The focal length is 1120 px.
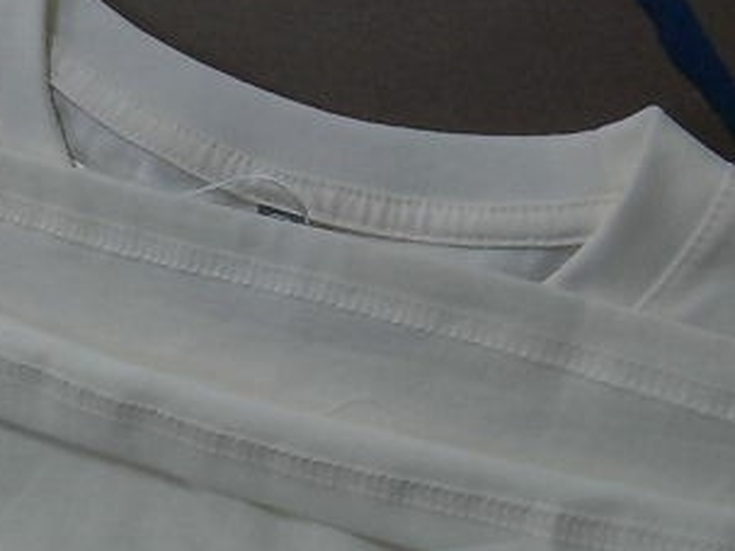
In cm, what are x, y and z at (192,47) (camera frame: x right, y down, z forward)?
(-4.7, -6.2, 30.5)

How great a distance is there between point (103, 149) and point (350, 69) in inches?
2.77

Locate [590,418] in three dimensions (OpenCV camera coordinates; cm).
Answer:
(5.3, 3.5, 27.7)

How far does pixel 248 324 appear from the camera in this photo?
29.0 cm

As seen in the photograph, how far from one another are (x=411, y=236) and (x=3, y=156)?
0.11m

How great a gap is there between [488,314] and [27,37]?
0.15 m

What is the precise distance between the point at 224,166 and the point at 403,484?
0.314 ft

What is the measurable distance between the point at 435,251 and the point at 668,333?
5.8 cm

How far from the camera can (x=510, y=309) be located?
27.8 cm

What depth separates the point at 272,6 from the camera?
0.30 metres

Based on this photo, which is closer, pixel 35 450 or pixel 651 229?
pixel 651 229

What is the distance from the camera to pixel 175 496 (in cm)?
29.4

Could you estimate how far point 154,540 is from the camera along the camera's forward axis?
0.29 meters

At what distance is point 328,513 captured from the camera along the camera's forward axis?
0.28 metres

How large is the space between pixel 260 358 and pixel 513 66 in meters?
0.10

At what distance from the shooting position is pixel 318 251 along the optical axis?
286mm

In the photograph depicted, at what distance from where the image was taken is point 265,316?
0.948 feet

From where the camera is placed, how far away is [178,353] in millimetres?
292

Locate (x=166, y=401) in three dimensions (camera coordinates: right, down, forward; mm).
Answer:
(-53, 33, 289)

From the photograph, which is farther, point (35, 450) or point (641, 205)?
point (35, 450)

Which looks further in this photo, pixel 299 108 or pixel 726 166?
pixel 299 108
